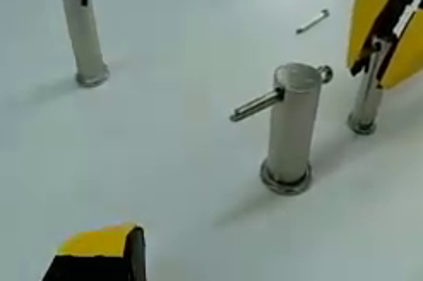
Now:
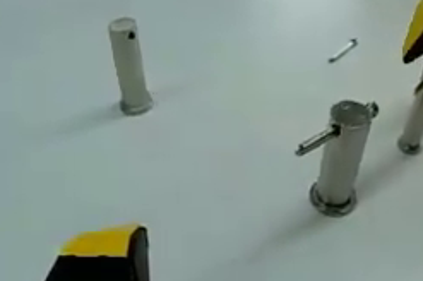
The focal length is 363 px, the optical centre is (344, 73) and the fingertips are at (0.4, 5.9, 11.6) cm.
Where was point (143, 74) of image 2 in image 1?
[98, 44]
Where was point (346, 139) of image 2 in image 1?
[292, 105]
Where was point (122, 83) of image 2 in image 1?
[77, 53]
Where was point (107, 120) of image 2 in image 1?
[63, 92]
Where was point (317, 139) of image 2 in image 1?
[256, 104]
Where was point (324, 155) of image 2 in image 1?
[271, 126]
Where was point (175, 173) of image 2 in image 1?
[125, 147]
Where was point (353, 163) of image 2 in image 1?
[304, 137]
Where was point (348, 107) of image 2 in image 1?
[296, 69]
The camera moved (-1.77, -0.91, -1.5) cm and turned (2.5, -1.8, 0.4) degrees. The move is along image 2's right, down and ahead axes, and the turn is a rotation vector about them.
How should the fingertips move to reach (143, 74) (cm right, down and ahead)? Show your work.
Same point in image 1: (98, 44)
Lens distortion: too large to triangulate
Depth by eye ≈ 21.9 cm
Right of the camera ≈ -13.6 cm
Down from the camera ≈ 0.1 cm
From the fingertips = (right, down, depth) - fingertips = (-13.6, 0.1, 21.9) - (0.4, 5.9, 11.6) = (-14.0, -5.8, 10.3) cm
Would the fingertips close on that exact spot? no
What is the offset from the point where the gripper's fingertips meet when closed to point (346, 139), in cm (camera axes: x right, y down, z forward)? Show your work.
Same point in image 1: (292, 105)
Lens distortion: small
Corrected for the turn = (292, 105) rotated by (-2.5, 1.8, -0.4) degrees = (304, 121)
Parallax in x = 304 - 346 = -42 px
Pixels from centre = 304 - 344 = -40 px
Depth = (focal length × move right - pixels from centre × move ahead) / parallax = (363 × (-1.77) - (-40) × (-1.5)) / (-42) = (-642.51 - 60) / (-42) = -702.51 / (-42) = 16.7 cm
Right of the camera = (x - centre x) × depth / focal length = (346 - 344) × 16.7 / 363 = 0.1 cm
Down from the camera = (y - centre y) × depth / focal length = (139 - 73) × 16.7 / 363 = 3.0 cm
From the fingertips = (right, down, depth) - fingertips = (0.1, 3.0, 16.7) - (0.4, 5.9, 11.6) = (-0.3, -2.9, 5.1) cm
Would the fingertips close on that exact spot? no
